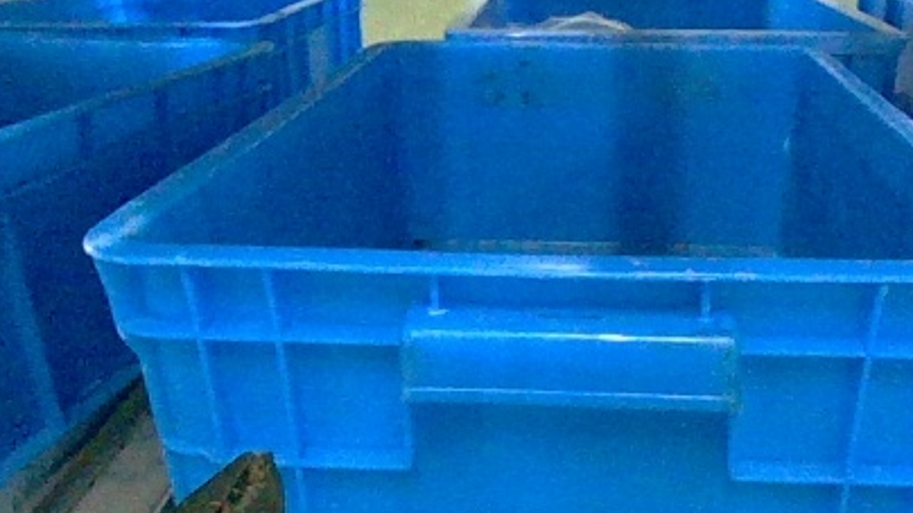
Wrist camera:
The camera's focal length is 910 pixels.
The remaining forward travel before the fingers are even with the large blue crate at column 600, row 337 is 149mm.
